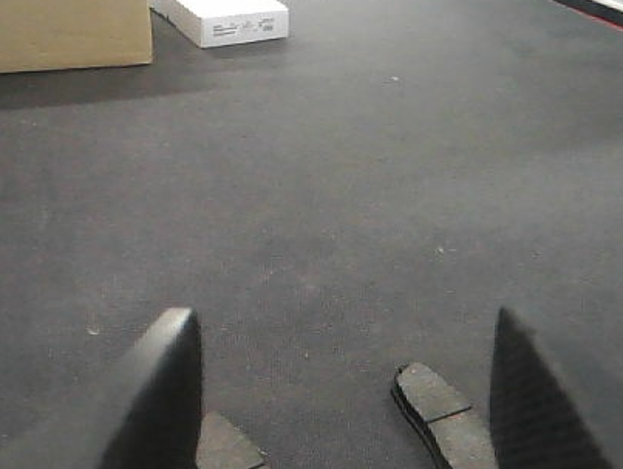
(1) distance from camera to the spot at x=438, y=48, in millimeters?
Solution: 1122 mm
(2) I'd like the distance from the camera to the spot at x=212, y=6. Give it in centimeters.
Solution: 111.5 cm
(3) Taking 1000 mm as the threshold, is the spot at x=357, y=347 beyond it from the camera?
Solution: no
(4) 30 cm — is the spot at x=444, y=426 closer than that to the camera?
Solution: no
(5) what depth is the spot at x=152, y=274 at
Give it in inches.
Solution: 23.7 in
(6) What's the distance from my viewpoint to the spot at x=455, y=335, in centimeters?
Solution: 54.3 cm
